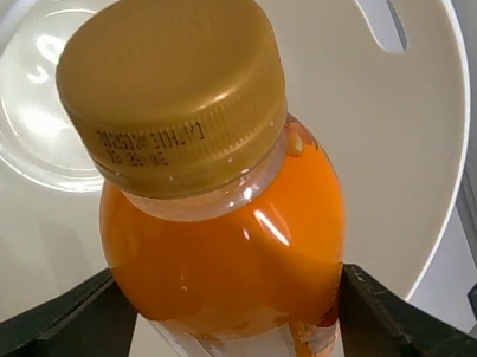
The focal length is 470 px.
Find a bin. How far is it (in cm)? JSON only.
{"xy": [429, 145], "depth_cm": 19.8}
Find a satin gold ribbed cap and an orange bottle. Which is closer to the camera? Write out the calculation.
Satin gold ribbed cap: pixel (174, 86), depth ≈ 7.2 cm
Orange bottle: pixel (227, 252), depth ≈ 9.8 cm
Depths: 7.2 < 9.8
Answer: satin gold ribbed cap
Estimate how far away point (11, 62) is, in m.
0.299
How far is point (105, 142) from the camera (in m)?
0.075
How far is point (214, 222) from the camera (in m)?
0.095
